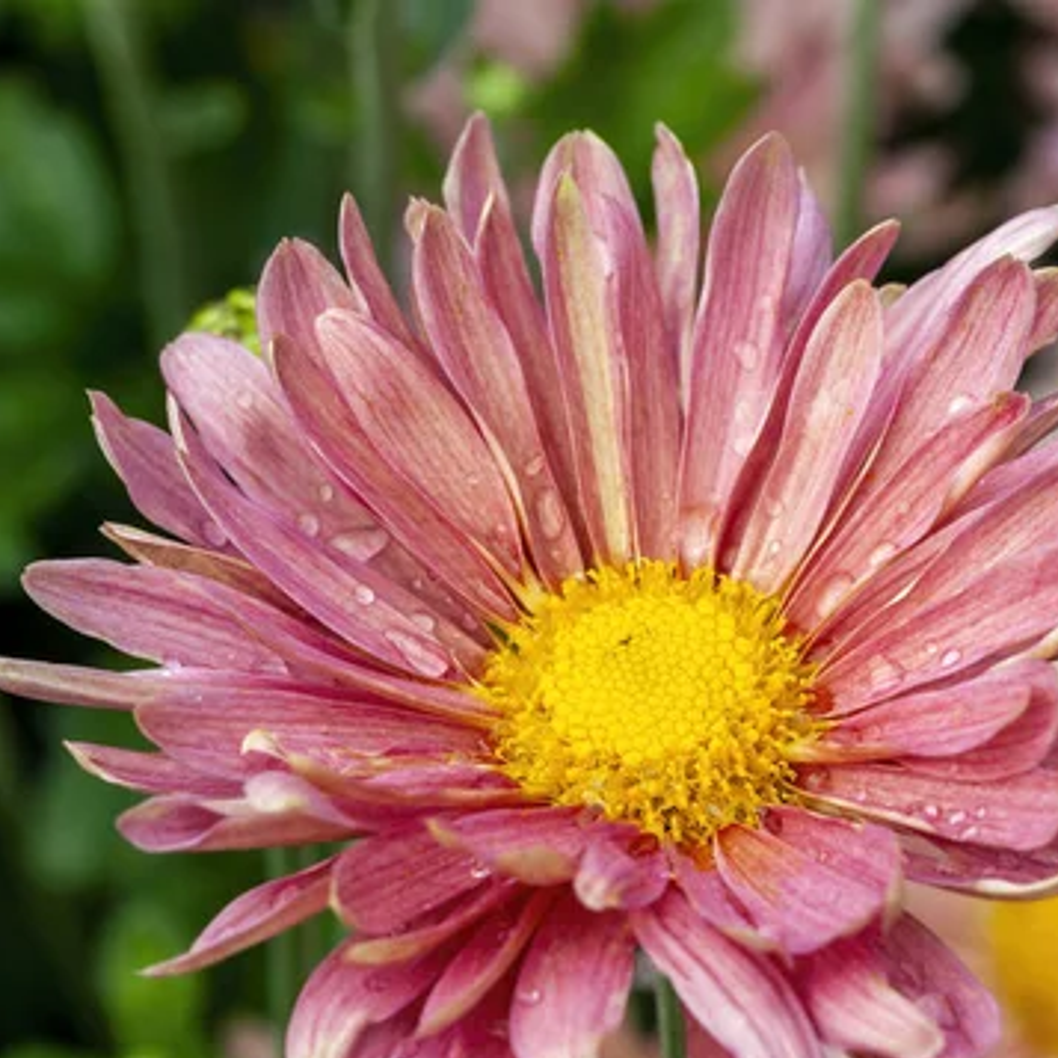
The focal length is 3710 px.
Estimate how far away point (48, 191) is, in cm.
31.2
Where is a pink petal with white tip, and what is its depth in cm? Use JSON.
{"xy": [736, 336], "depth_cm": 20.3}
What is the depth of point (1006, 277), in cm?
19.3
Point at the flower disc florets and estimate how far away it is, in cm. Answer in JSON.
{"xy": [653, 700], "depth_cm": 21.0}
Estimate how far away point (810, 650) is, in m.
0.21
